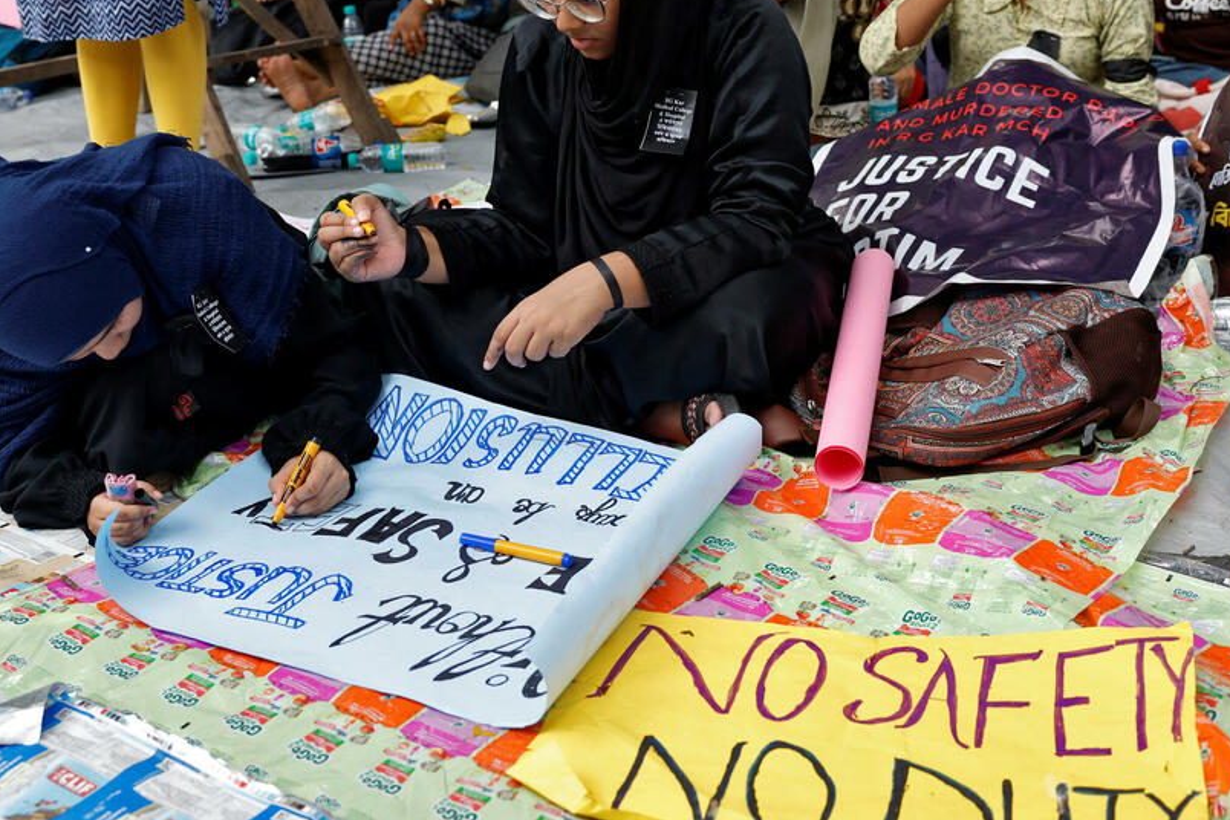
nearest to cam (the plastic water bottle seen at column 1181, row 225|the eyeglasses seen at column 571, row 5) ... The eyeglasses.
